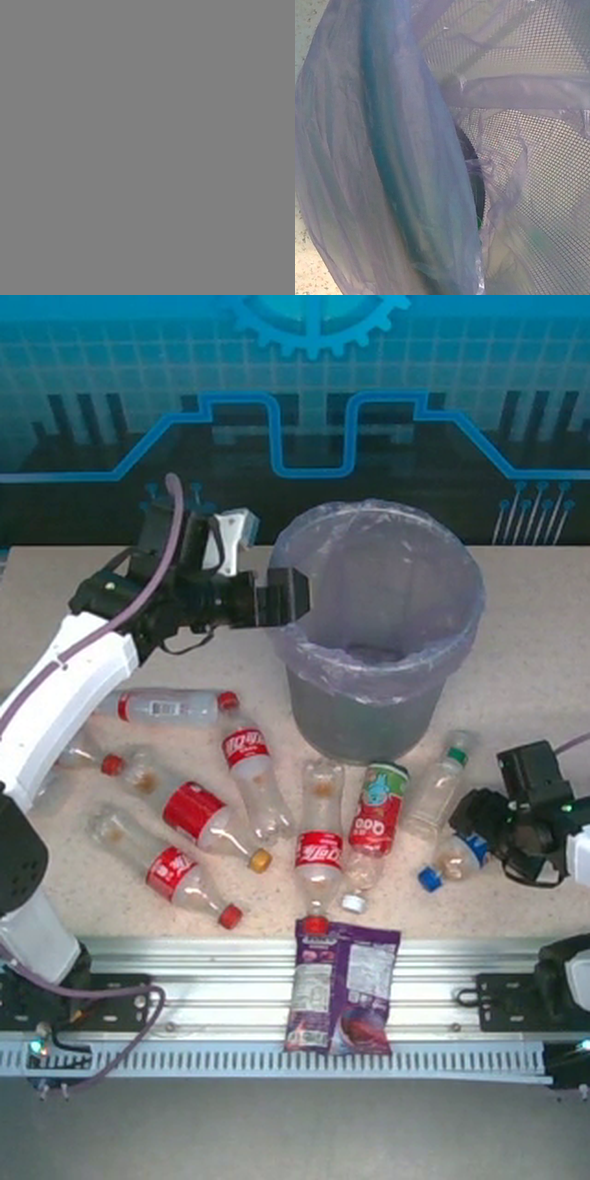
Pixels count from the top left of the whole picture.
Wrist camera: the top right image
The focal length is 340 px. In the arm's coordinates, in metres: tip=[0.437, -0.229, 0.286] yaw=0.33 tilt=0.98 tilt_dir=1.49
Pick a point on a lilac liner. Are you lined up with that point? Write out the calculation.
Lilac liner: pixel (394, 134)
Spot straight below the gripper: (441, 247)
Error right in the image ~ -0.020 m
Error up in the image ~ 0.026 m
Image right, in the arm's axes = (cos(yaw), sin(yaw)) = (cos(0.33), sin(0.33)) = (0.946, 0.324)
Image up, in the arm's axes = (-sin(yaw), cos(yaw)) = (-0.324, 0.946)
Move = error right * image right + error up * image up = -0.020 * (0.946, 0.324) + 0.026 * (-0.324, 0.946) = (-0.027, 0.018) m
Target = tip + move = (0.437, -0.229) + (-0.027, 0.018) = (0.410, -0.211) m
Length of the move = sqrt((-0.027)**2 + 0.018**2) = 0.032 m
Lined up (within 0.02 m)? 0.032 >= 0.02, so no
